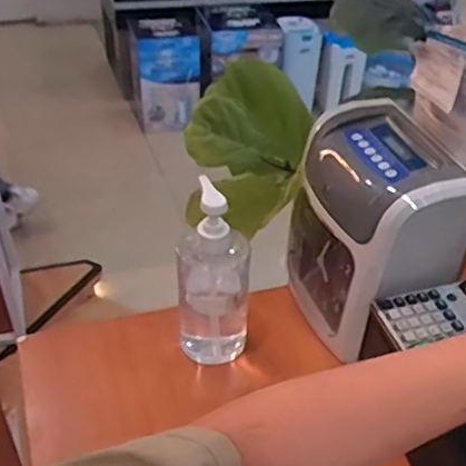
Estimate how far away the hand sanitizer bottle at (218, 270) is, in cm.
63.9
